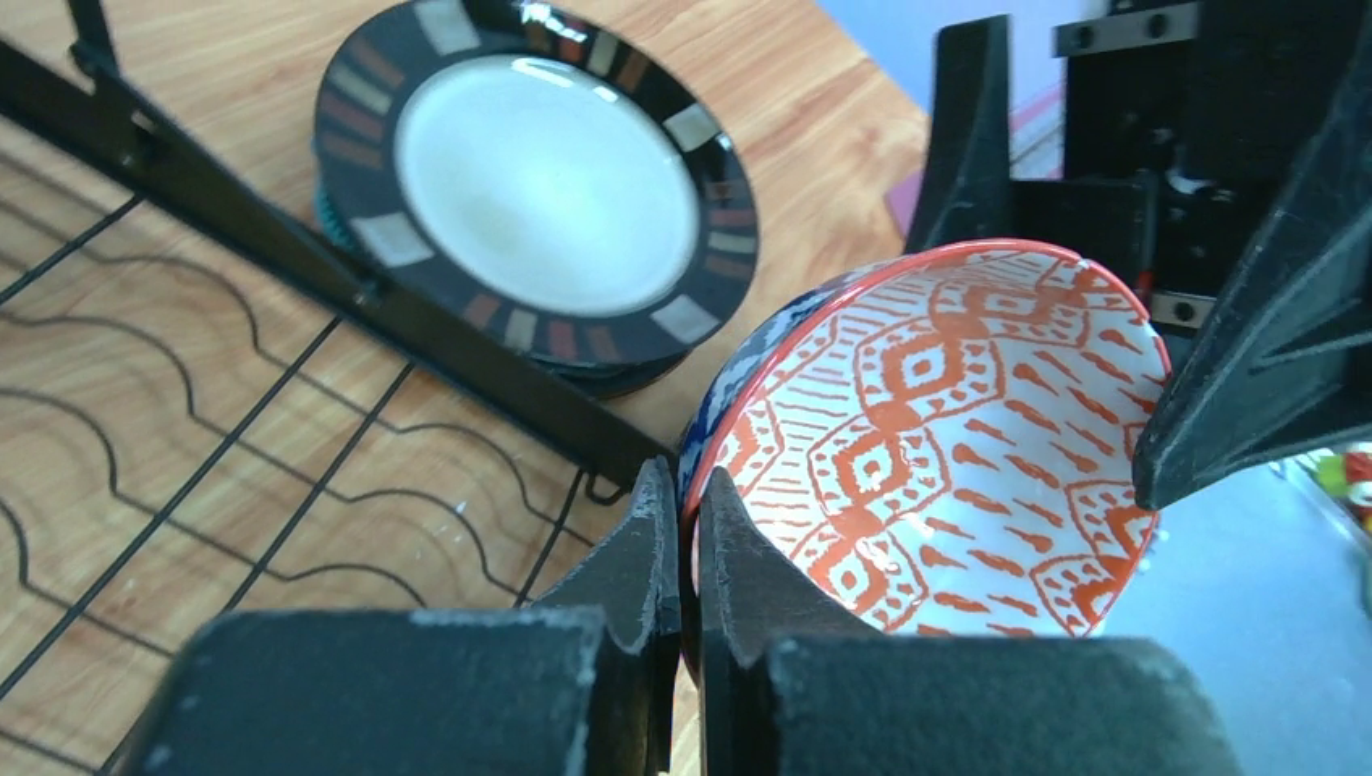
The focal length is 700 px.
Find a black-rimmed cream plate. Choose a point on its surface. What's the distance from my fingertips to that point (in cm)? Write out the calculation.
Where the fingertips would meet: at (692, 476), depth ≈ 14.9 cm
Black-rimmed cream plate: at (531, 168), depth ≈ 36.1 cm
Ahead = object depth − fingertip depth = 36.1 − 14.9 = 21.2 cm
Right of the fingertips ≈ -8.5 cm
Down from the fingertips ≈ -13.4 cm
Total distance = √(ahead² + right² + down²) = √(21.2² + (-8.5)² + (-13.4)²) = 26.5 cm
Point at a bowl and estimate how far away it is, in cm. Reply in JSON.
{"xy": [921, 440], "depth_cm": 17.9}
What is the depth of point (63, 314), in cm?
27.5
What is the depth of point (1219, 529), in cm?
60.8
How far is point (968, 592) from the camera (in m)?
0.18
